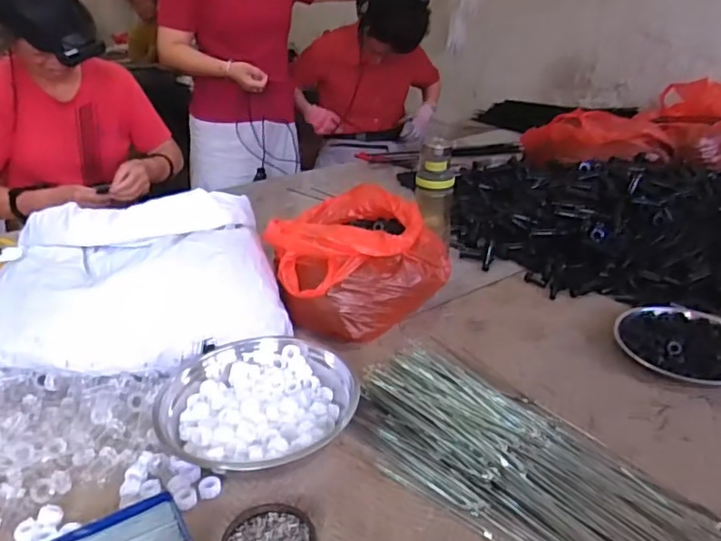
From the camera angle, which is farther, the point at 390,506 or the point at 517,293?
the point at 517,293

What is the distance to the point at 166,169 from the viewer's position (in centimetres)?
151.4

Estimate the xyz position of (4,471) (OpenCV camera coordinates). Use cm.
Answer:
(-36.8, 20.7, 59.5)

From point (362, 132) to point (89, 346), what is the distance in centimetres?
150.0

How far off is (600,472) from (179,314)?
0.515m

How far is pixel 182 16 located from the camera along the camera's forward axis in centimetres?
164.8

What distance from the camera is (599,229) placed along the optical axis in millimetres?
1074

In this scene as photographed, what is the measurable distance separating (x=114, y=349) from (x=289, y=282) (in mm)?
250

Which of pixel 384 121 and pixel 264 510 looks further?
pixel 384 121

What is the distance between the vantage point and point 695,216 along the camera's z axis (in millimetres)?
1125

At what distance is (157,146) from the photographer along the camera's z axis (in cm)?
159.8

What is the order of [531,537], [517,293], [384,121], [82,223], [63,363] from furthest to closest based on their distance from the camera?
[384,121]
[517,293]
[82,223]
[63,363]
[531,537]

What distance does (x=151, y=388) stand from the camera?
70.2 centimetres

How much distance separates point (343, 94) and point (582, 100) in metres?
0.850

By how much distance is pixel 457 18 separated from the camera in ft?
7.981

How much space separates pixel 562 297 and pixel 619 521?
479 mm

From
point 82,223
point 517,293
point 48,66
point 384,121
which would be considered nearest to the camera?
point 82,223

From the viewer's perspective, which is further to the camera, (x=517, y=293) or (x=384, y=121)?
(x=384, y=121)

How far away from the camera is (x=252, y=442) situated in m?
0.609

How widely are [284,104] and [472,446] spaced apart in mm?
1476

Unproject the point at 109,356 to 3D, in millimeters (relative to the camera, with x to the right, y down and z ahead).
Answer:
(-310, 105, 709)

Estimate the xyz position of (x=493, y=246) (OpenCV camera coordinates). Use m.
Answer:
(0.259, -0.047, 1.118)

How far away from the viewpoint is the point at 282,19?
5.798 feet
